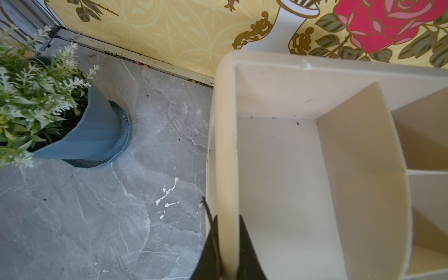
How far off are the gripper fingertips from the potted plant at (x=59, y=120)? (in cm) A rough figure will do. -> It measures 23 centimeters.
